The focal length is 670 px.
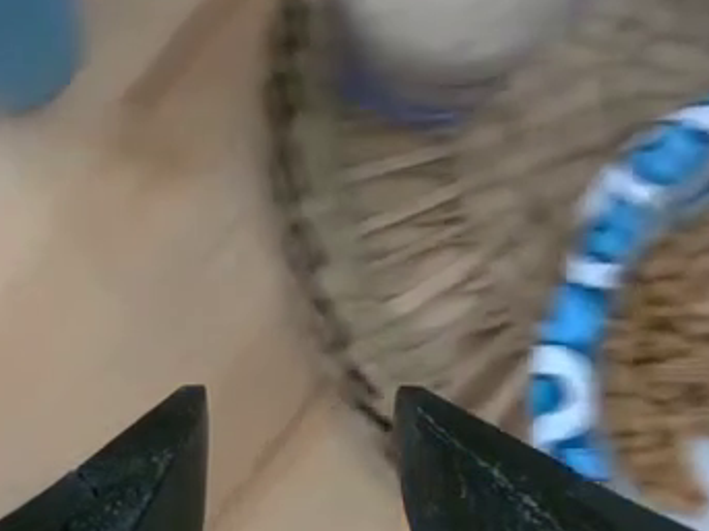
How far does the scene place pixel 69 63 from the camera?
0.220 meters

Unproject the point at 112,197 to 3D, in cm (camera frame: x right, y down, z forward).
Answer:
(-8.5, -2.4, 22.8)

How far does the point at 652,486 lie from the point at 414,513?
14.8 centimetres

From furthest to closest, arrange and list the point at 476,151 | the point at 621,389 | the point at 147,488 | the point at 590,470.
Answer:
the point at 476,151
the point at 621,389
the point at 590,470
the point at 147,488

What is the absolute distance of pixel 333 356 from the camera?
0.223 metres

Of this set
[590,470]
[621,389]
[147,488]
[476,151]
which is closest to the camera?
[147,488]

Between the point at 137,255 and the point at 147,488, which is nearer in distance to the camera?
the point at 147,488

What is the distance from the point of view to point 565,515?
2.65 inches

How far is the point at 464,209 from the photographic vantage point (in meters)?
0.238

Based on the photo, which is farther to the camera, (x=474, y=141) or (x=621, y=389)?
(x=474, y=141)

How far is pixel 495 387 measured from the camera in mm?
224

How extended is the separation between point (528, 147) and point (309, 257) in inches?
3.30

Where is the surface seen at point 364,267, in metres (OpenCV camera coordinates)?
(0.003, 0.001, 0.231)

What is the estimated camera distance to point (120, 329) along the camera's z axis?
0.222m

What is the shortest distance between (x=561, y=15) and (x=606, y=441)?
12.2cm

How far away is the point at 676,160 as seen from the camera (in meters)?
0.196

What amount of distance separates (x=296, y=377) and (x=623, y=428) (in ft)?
0.329

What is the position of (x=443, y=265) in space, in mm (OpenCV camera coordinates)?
(29, 0, 234)

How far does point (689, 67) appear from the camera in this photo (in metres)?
0.251

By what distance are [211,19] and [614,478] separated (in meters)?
0.203

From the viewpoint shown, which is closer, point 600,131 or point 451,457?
point 451,457

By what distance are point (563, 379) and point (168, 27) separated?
17.7cm

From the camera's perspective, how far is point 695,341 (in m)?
0.221
